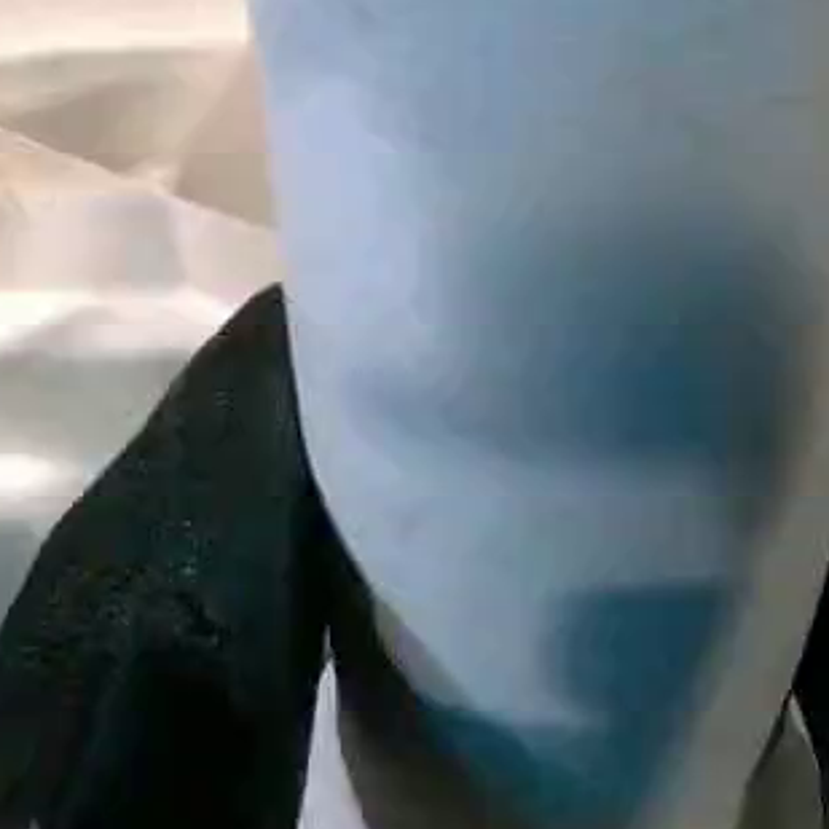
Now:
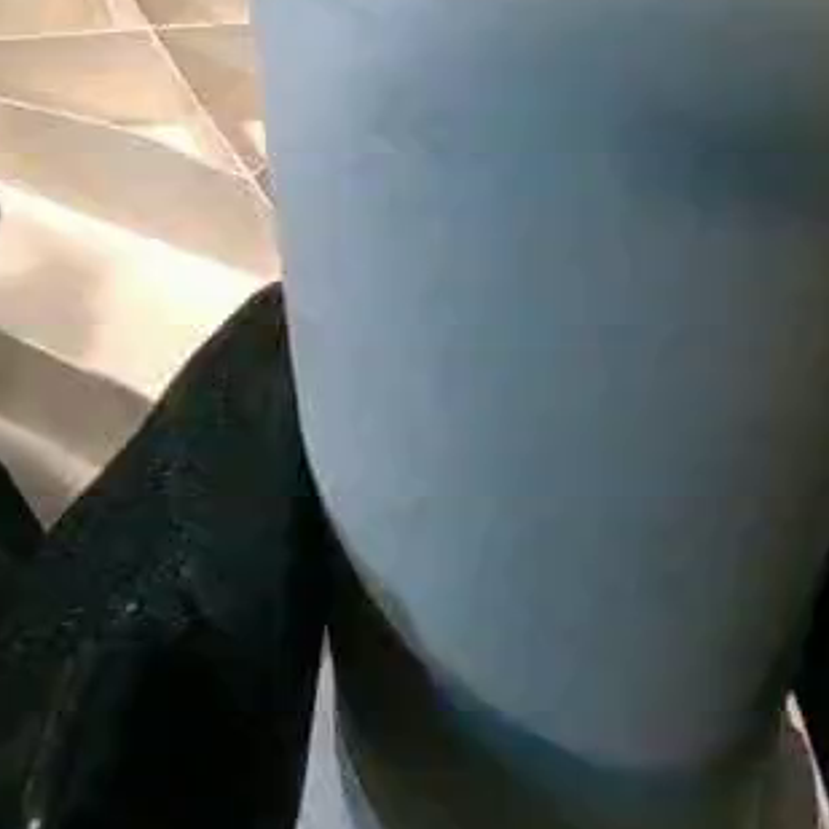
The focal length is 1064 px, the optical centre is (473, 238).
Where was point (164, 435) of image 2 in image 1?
on the gripper
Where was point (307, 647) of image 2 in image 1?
on the gripper
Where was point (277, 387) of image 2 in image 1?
on the gripper
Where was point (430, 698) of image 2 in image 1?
on the gripper
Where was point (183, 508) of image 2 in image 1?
on the gripper
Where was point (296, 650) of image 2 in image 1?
on the gripper
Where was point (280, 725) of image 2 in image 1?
on the gripper
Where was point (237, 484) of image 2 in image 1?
on the gripper
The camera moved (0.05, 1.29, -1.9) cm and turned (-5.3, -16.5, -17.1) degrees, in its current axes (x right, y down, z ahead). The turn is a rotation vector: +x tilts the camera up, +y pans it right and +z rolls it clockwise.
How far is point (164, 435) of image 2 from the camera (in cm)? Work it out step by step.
Match in image 1: it moves with the camera, so can't triangulate
Depth ≈ 7.3 cm
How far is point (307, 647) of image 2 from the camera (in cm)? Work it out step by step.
Match in image 1: it moves with the camera, so can't triangulate
Depth ≈ 7.2 cm
